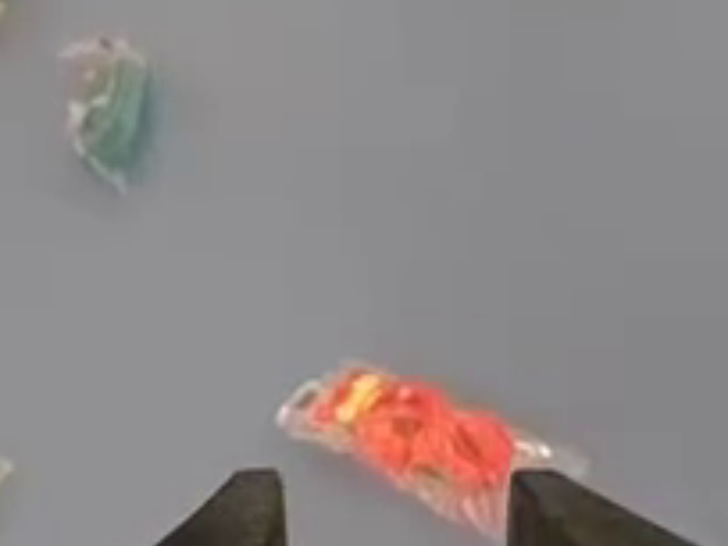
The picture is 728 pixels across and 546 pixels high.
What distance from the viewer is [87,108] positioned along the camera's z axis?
0.39m

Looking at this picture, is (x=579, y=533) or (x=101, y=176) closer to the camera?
(x=579, y=533)

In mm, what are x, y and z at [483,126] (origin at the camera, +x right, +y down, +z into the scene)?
(39, -49, 397)

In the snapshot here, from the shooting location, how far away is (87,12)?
451mm

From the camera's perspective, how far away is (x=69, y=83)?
42.5 centimetres

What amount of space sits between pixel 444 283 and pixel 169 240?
3.55 inches

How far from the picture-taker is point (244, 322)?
13.87 inches

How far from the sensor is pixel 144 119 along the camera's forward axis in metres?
0.41

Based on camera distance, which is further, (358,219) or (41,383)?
(358,219)

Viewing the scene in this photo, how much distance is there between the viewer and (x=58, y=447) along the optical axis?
329 mm

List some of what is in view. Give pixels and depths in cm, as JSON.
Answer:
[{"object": "red candy", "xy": [415, 444], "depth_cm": 31.6}]

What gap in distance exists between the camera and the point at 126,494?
31.8cm

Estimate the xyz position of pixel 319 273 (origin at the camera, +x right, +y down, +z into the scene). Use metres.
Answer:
(-0.015, 0.000, 0.362)

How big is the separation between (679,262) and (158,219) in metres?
0.17

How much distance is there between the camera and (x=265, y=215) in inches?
14.88

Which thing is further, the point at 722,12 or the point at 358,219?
the point at 722,12

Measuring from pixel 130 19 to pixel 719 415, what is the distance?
26.3cm
